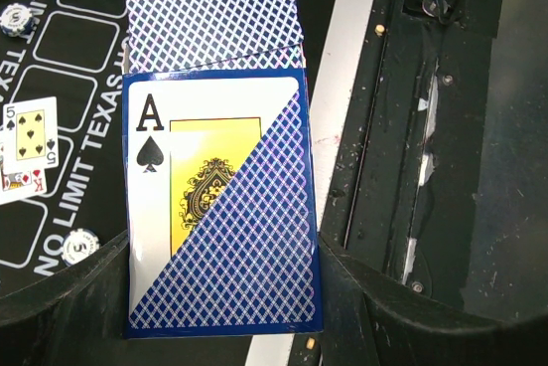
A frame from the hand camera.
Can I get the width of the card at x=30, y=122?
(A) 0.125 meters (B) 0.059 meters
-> (B)
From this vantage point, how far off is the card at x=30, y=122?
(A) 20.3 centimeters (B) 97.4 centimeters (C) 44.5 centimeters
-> (C)
